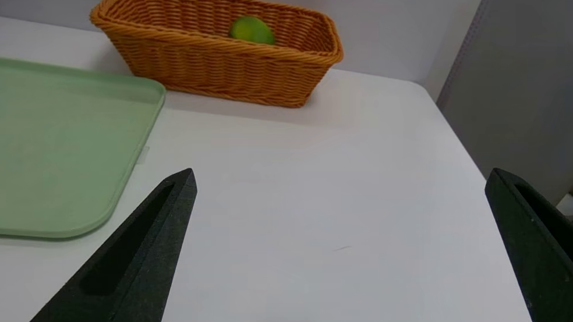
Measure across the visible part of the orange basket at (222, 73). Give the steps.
Real span ≈ 26.8 cm
Opposite edges: (90, 21), (333, 65)
Span in pixels = √((333 − 90)² + (65 − 21)²) = 247 px
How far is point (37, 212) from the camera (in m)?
0.30
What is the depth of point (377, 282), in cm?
31.0
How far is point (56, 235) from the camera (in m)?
0.28
